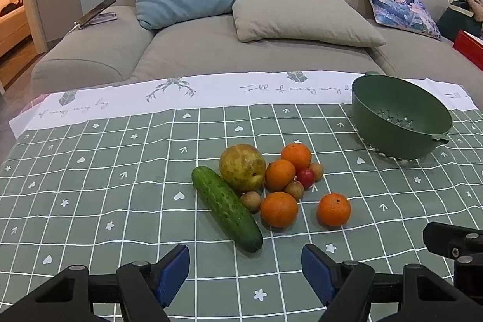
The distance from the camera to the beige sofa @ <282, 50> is 73.2 cm.
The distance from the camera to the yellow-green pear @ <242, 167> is 36.1 cm.
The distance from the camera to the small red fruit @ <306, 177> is 39.5 cm.
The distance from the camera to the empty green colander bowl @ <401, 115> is 52.6 cm.
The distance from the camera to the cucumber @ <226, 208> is 34.4 cm.
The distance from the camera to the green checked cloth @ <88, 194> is 39.9 cm.
